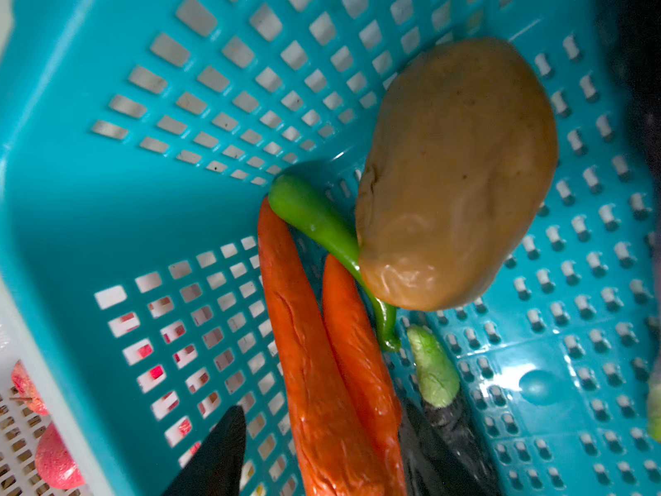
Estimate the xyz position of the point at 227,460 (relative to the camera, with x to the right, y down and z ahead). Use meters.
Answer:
(-0.028, 0.054, 0.072)

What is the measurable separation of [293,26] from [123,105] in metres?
0.051

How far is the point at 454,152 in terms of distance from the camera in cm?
8.3

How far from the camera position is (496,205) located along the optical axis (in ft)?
0.277

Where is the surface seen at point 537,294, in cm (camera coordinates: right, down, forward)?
(9.1, 2.0, 12.8)

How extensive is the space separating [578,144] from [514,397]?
10.9 cm

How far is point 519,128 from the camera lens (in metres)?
0.081

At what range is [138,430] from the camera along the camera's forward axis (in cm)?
9.0

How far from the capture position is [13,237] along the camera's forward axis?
0.267 ft

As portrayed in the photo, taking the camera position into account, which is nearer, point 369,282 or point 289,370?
point 369,282

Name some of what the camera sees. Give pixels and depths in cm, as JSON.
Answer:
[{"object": "green chilli", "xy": [314, 215], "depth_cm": 13.5}, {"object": "teal perforated plastic basket", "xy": [85, 172], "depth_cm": 8.7}]

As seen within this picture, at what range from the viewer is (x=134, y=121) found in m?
0.082

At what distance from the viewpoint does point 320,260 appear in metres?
0.156

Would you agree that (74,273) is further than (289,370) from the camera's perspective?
No

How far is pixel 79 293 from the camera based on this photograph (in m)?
0.090

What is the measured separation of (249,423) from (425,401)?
83 millimetres

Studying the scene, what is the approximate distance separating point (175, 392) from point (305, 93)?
0.115 metres

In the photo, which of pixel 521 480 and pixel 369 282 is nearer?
pixel 369 282
